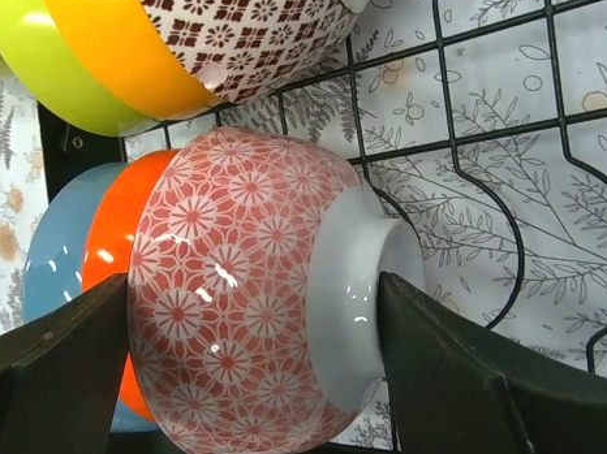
Less than 40 cm from the camera: is that where point [365, 173] is? Write 1 for yes and 0 for no.
1
At what distance from the camera does point [80, 70] appear (centimeters)?
17.7
Would you say point [353, 402] or point [111, 186] is farther from the camera?
point [111, 186]
Give me the range from the camera to point [232, 39]. I need it in centimeters.
15.1
Nearer to camera: point [477, 338], or point [117, 200]?
point [477, 338]
If you stretched a string from point [232, 39] straight to point [353, 402], how long would it be (centimeters)?
11.2
